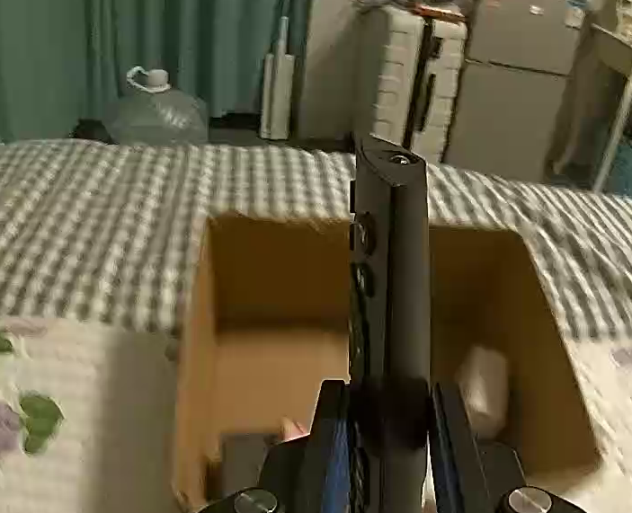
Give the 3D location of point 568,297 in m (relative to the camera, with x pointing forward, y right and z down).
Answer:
(0.482, 0.237, 0.039)

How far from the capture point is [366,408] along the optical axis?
114 millimetres

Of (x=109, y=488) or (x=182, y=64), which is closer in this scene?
(x=109, y=488)

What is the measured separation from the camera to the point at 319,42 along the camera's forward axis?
6.915 ft

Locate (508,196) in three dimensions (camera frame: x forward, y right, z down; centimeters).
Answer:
(57.7, 20.9, -6.6)

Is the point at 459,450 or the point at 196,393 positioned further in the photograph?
the point at 196,393

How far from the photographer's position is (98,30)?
6.520 ft

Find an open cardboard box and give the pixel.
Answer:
(219,308)

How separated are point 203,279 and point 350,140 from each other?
202.2 centimetres

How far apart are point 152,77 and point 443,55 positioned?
92.7cm

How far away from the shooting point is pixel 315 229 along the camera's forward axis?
0.360 metres

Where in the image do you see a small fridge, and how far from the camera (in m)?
[516,66], 1.747 m

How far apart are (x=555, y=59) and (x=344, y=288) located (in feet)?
5.677

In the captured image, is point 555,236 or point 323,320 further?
point 555,236

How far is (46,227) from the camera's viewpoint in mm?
458

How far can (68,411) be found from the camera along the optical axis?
13.10 inches

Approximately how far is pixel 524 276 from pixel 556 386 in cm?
8.4

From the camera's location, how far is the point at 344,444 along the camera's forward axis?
105mm

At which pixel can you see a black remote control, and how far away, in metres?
(390,290), 0.106 metres

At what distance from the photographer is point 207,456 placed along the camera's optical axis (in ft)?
1.035
